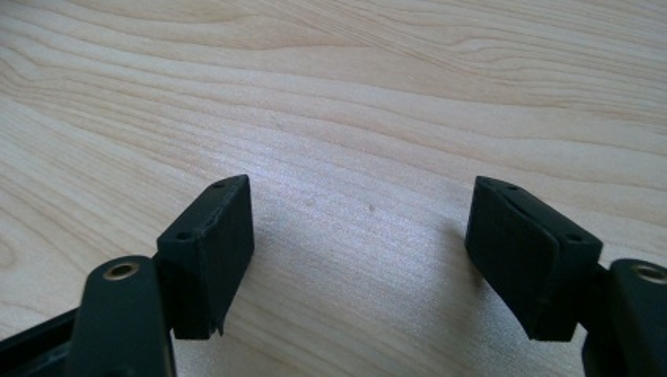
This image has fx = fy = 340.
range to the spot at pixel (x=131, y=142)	12.4 centimeters
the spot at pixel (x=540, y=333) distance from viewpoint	6.9 centimeters
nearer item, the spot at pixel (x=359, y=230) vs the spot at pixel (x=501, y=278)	The spot at pixel (x=501, y=278)
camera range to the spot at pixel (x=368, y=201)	11.2 centimeters
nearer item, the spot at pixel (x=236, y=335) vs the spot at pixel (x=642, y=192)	The spot at pixel (x=236, y=335)
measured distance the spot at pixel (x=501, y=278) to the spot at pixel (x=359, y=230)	4.3 centimeters
